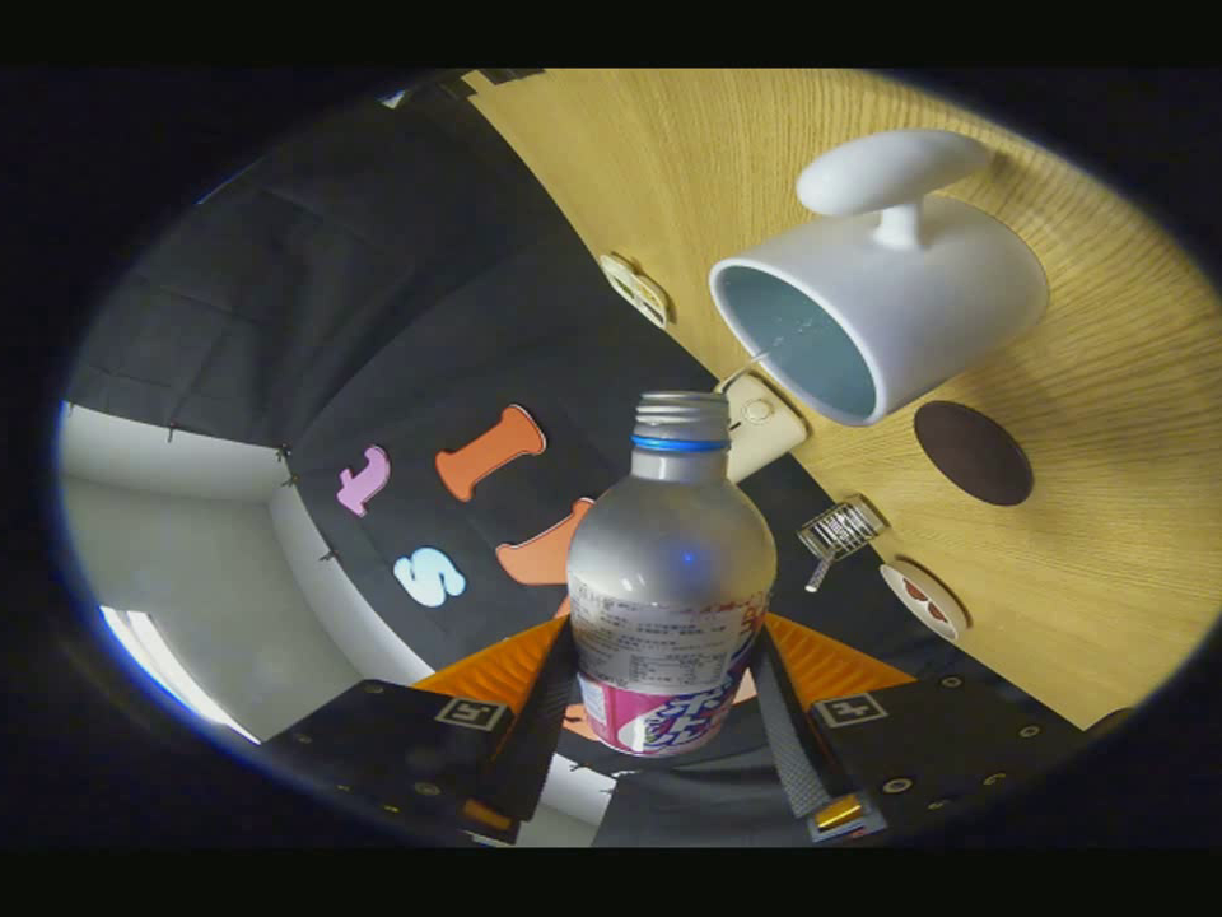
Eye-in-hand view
[request] Seen through the back of a slide of this image, which side holds the dark round coaster @ (970, 447), right or left?
[reply] left
[request] To slide the white cup to the nearest side edge of the photo, which way should it move, right or left?
[reply] right
[request] If columns are counted from the image's right edge, is the white cup's column number minus the bottle @ (670, 562)'s negative or positive?
[reply] negative
[request] If the picture were mirrored top-to-bottom, would the bottle @ (670, 562) then sit nearer the bottom edge than the white cup?
[reply] no
